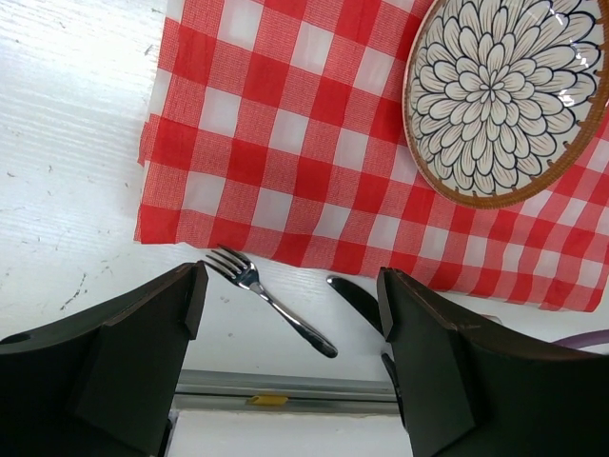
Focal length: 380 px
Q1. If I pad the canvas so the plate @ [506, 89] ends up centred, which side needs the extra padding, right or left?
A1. right

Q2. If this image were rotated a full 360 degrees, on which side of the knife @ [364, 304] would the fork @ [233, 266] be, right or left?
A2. left

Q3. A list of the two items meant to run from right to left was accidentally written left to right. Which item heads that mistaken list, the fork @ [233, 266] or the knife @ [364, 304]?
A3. the fork

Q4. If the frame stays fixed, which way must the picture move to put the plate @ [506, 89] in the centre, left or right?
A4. left

